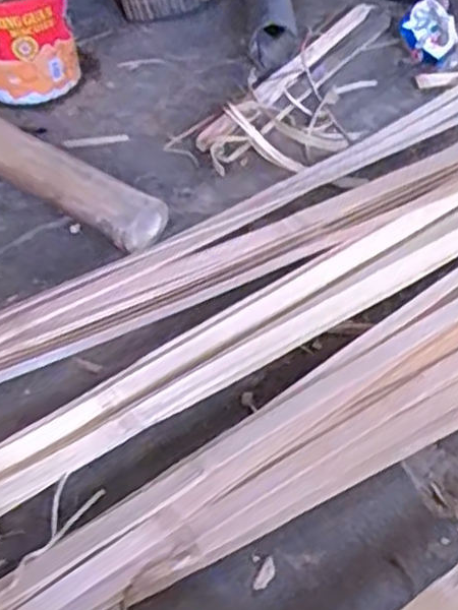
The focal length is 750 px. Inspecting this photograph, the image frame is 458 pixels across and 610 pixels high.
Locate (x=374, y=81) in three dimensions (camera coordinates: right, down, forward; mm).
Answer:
(217, -333, 1111)

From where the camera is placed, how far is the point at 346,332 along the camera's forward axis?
786mm

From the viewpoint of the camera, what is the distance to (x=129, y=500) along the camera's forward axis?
641 millimetres

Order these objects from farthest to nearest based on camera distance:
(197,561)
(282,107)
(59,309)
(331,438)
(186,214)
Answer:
(282,107) → (186,214) → (59,309) → (331,438) → (197,561)

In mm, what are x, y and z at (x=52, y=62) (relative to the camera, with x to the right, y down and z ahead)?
(-253, -347, 1074)

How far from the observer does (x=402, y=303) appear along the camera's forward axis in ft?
2.602

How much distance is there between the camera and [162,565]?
61.8cm

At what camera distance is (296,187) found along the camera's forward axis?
93.4 cm

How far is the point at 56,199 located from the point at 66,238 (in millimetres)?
51

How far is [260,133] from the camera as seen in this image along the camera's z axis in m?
1.025

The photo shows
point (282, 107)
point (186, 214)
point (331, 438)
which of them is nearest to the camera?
point (331, 438)

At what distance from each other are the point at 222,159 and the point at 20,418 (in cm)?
44.6

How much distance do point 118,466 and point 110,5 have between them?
0.867 meters

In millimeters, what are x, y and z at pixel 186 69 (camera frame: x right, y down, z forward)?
(-67, -375, 1192)

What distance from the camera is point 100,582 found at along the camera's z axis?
0.605m

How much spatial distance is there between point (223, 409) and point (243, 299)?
0.440 ft

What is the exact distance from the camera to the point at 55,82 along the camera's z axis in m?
1.098

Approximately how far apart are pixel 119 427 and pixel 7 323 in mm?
178

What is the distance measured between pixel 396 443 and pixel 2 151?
63.5cm

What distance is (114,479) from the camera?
69.2 centimetres

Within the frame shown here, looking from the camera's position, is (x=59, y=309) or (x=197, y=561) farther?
(x=59, y=309)

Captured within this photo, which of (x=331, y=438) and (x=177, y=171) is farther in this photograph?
(x=177, y=171)
